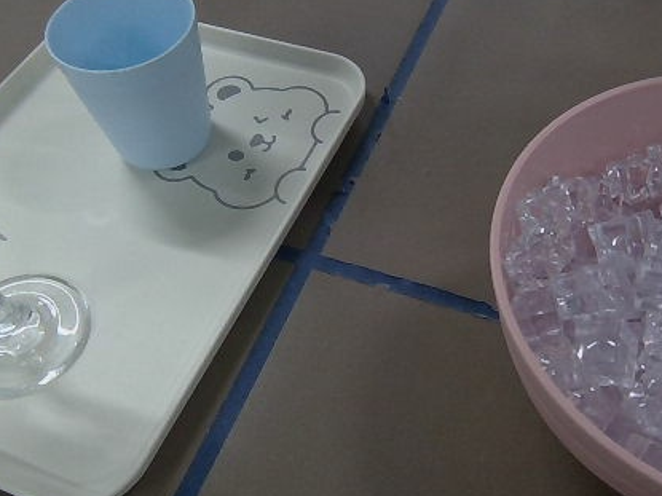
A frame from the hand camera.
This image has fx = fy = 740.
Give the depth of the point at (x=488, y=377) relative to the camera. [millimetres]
About 349mm.
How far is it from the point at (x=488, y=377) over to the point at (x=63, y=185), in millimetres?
About 269mm.
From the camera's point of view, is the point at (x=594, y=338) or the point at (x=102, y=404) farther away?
The point at (x=102, y=404).
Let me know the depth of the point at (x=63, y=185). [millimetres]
About 445mm.
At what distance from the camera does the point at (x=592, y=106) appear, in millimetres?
About 316mm.
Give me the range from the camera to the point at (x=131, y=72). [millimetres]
About 374mm.
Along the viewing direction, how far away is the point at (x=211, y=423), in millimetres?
About 347mm.
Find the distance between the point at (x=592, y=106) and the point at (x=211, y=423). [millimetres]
About 223mm.
